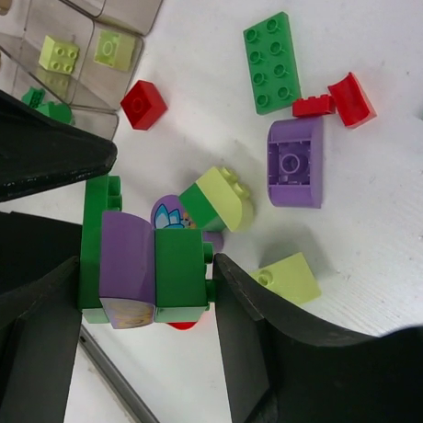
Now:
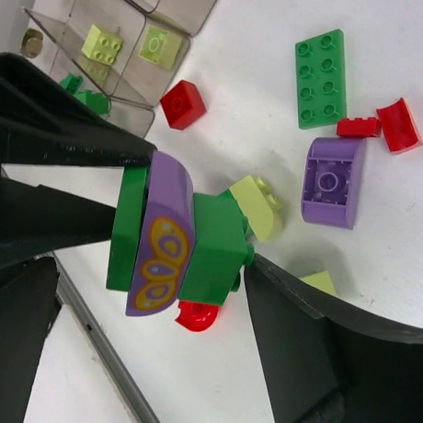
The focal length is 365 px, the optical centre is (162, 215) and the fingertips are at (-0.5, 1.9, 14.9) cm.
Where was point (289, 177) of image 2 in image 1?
[253, 163]
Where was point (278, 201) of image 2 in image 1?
[245, 189]
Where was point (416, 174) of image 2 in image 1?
[373, 146]
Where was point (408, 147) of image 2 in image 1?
[362, 120]
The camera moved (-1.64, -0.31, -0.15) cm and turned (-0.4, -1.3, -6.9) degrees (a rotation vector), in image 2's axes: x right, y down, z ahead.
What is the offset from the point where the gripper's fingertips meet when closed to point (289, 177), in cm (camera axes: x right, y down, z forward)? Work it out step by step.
Match in image 1: (253, 163)
Lens distortion: small
Without the rotation = (253, 163) rotated by (0.4, 1.3, 6.9) degrees = (268, 172)
Disparity in x = 268 - 289 = -21 px
Pixels from centre = 268 - 162 = 106 px
Depth = (focal length · move right - pixels from centre · move ahead) / disparity = (365 · (-1.64) - 106 · (-0.15)) / (-21) = (-598.6 - (-15.9)) / (-21) = -582.7 / (-21) = 27.7 cm
Right of the camera = (x - centre x) · depth / focal length = (289 - 162) · 27.7 / 365 = 9.6 cm
Down from the camera = (y - centre y) · depth / focal length = (177 - 215) · 27.7 / 365 = -2.9 cm
Offset = (right, down, depth) - fingertips = (9.6, -2.9, 27.7) - (-0.5, 1.9, 14.9) = (10.1, -4.8, 12.8) cm
Is that point where the fingertips would close? no
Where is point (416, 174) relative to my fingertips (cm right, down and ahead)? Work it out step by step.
Match in image 1: (373, 146)
Lens distortion: small
Without the rotation = (373, 146) rotated by (0.4, 1.3, 6.9) degrees = (391, 169)
Disparity in x = 391 - 416 = -25 px
Pixels from centre = 391 - 162 = 229 px
Depth = (focal length · move right - pixels from centre · move ahead) / disparity = (365 · (-1.64) - 229 · (-0.15)) / (-25) = (-598.6 - (-34.35)) / (-25) = -564.25 / (-25) = 22.6 cm
Right of the camera ≈ 15.9 cm
Down from the camera ≈ -2.6 cm
Offset = (right, down, depth) - fingertips = (15.9, -2.6, 22.6) - (-0.5, 1.9, 14.9) = (16.4, -4.5, 7.7) cm
Is that point where the fingertips would close? no
